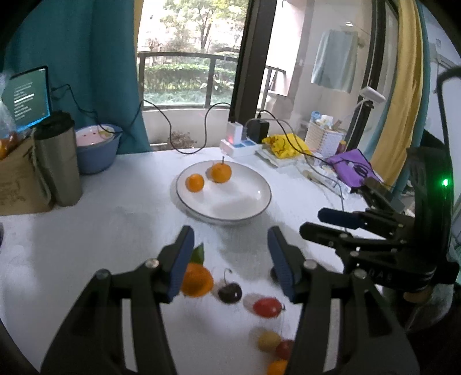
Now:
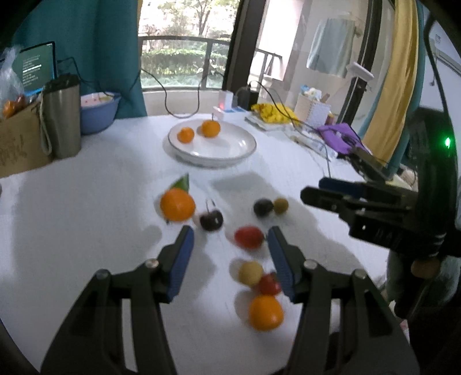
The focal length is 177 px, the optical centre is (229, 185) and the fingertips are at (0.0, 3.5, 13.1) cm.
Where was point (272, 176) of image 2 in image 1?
[287, 224]
